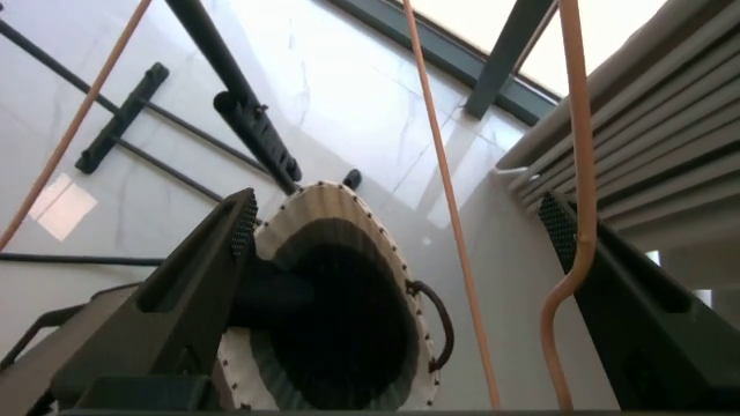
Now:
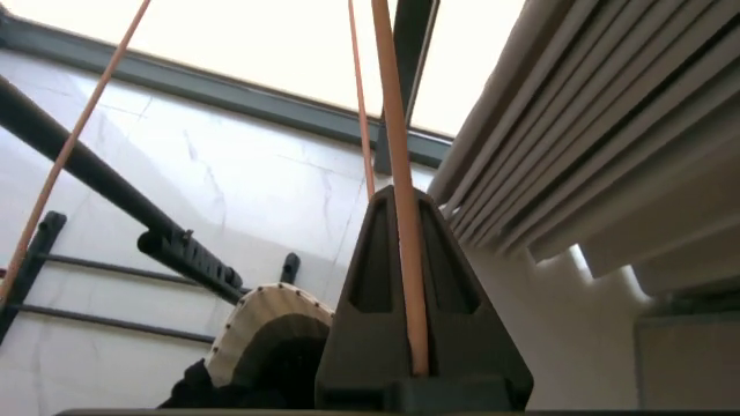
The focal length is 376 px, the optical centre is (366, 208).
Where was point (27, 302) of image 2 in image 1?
[123, 138]
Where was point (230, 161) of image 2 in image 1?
[325, 59]
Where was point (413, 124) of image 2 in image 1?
[521, 71]
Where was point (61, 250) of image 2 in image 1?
[159, 101]
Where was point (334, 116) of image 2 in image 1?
[441, 40]
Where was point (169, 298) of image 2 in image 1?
[237, 173]
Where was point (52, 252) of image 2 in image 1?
[151, 100]
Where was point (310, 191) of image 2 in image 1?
[393, 112]
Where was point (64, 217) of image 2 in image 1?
[167, 71]
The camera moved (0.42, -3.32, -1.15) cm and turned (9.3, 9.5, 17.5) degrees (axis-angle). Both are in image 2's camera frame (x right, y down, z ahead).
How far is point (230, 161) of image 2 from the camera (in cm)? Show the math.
Same point in image 1: (325, 59)
Lens distortion: small
Without the rotation = (325, 59) rotated by (-9.3, -9.5, -17.5) degrees = (230, 149)
Shift in y = 149 - 161 = -12 px
Pixels from centre = 149 - 208 = -59 px
Depth = (focal length * move down - pixels from centre * move ahead) / shift = (376 * (-3.32) - (-59) * (-1.15)) / (-12) = (-1248.32 - 67.85) / (-12) = -1316.17 / (-12) = 109.7 cm
